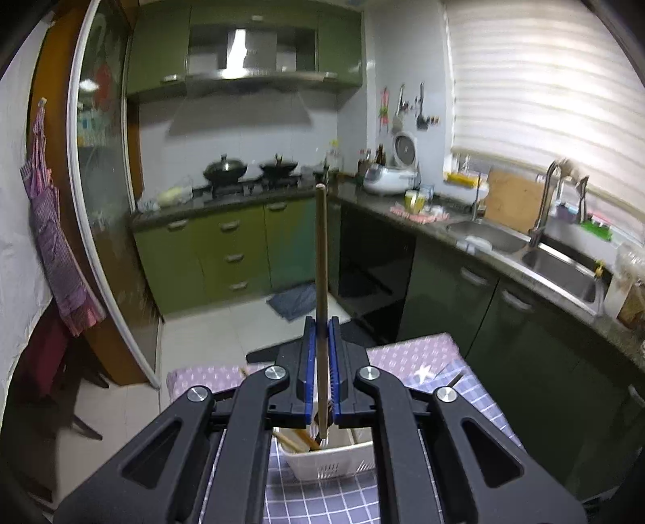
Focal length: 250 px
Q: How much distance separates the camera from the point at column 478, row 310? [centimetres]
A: 74.1
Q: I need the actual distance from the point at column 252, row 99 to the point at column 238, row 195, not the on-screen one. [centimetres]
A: 88.0
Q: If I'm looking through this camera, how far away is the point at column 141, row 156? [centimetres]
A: 141.3
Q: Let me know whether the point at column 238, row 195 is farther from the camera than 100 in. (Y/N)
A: N
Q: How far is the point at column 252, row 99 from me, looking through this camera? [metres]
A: 1.630
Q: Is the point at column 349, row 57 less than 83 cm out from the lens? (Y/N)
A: N
